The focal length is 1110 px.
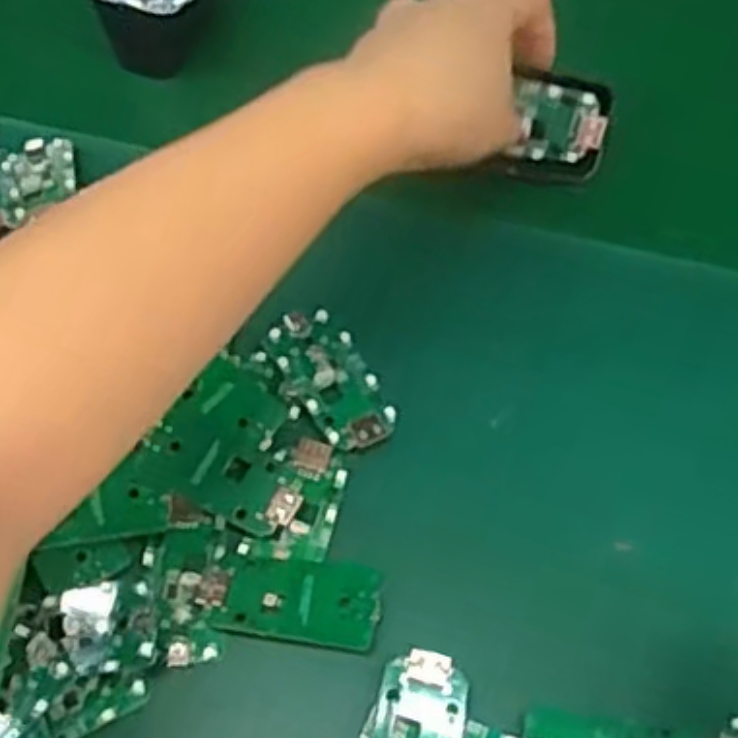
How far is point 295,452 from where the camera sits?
1.370ft

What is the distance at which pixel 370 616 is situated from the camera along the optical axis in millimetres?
385

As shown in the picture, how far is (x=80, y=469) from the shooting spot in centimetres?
30.5

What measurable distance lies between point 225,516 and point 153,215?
13.1 cm

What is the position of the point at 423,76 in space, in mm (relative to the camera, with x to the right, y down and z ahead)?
(18, -97, 378)

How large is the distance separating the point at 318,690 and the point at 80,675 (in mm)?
82

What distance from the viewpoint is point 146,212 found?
0.316 metres

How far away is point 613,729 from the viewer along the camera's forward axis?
36.4 centimetres

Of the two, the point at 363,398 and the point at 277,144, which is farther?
the point at 363,398

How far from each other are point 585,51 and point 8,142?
25.28 inches

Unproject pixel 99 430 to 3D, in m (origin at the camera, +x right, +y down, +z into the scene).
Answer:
(-0.075, 0.017, 0.305)

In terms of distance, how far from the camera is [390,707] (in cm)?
36.6

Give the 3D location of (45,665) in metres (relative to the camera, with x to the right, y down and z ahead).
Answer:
(-0.111, 0.101, 0.370)

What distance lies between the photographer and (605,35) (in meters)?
0.993

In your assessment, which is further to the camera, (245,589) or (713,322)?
(713,322)

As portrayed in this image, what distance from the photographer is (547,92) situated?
0.472 meters

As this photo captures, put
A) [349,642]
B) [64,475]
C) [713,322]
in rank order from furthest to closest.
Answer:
[713,322] → [349,642] → [64,475]

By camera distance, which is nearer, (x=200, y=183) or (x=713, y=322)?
(x=200, y=183)

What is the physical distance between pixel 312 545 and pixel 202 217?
137 mm

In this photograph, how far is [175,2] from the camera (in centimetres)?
50.7

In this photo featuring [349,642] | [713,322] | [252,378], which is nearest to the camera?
[349,642]

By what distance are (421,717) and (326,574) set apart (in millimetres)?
61
